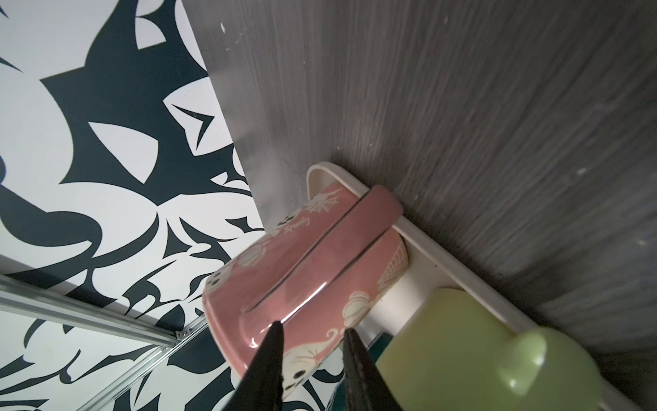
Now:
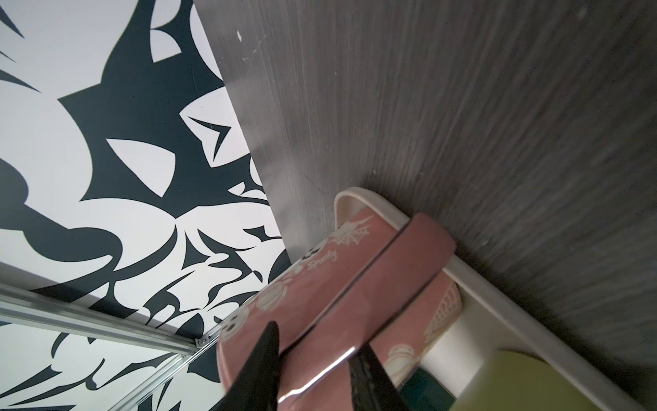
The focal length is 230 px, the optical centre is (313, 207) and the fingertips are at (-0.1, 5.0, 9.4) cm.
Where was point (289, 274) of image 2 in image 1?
[267, 237]
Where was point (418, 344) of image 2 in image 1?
[372, 291]
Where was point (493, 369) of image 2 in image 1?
[428, 303]
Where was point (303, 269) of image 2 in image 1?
[280, 233]
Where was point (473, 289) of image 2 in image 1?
[414, 240]
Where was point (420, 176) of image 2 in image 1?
[370, 147]
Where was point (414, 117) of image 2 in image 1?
[362, 97]
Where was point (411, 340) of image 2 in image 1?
[367, 288]
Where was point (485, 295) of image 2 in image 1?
[423, 244]
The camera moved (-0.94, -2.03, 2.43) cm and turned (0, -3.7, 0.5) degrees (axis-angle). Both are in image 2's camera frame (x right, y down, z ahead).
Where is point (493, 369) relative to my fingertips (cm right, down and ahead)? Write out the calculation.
Match in image 1: (428, 303)
Lens distortion: small
Corrected for the turn = (428, 303) rotated by (0, 3.7, -0.5) degrees = (448, 305)
Disparity in y = 305 - 369 = -64 px
Pixels from centre = 305 - 207 = 98 px
Depth = (focal length · move down - pixels from centre · move ahead) / disparity = (230 · (-2.03) - 98 · 2.43) / (-64) = (-466.9 - 238.14) / (-64) = -705.04 / (-64) = 11.0 cm
Right of the camera ≈ 8.6 cm
Down from the camera ≈ 7.3 cm
Offset = (right, down, depth) - fingertips = (8.6, 7.3, 11.0) - (-0.1, 5.0, 9.4) = (8.7, 2.3, 1.6) cm
Between the fingers? no
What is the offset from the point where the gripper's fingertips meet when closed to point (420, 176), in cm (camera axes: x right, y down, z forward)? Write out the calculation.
Match in image 1: (370, 147)
Lens distortion: small
Corrected for the turn = (370, 147) rotated by (0, 3.7, -0.5) degrees = (386, 145)
Disparity in x = 386 - 420 = -34 px
Pixels from centre = 386 - 313 = 73 px
Depth = (focal length · move right - pixels from centre · move ahead) / disparity = (230 · (-0.94) - 73 · 2.43) / (-34) = (-216.2 - 177.39) / (-34) = -393.59 / (-34) = 11.6 cm
Right of the camera = (x - centre x) · depth / focal length = (420 - 313) · 11.6 / 230 = 5.4 cm
Down from the camera = (y - centre y) · depth / focal length = (176 - 207) · 11.6 / 230 = -1.6 cm
Offset = (right, down, depth) - fingertips = (5.4, -1.6, 11.6) - (-0.1, 5.0, 9.4) = (5.5, -6.6, 2.2) cm
Between the fingers? no
